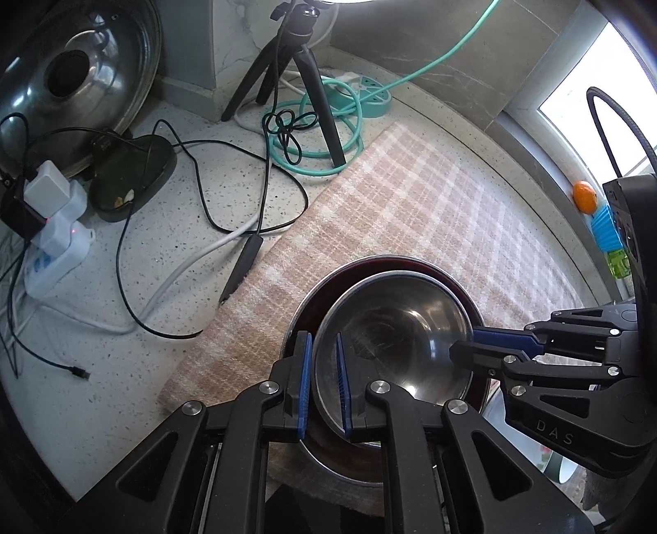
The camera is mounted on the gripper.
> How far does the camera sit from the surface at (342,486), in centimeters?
16.2
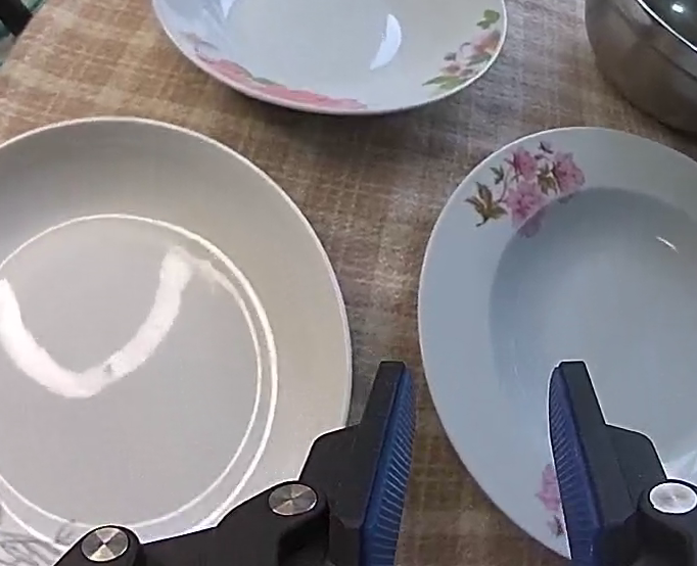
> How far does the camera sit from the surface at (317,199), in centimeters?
26.7
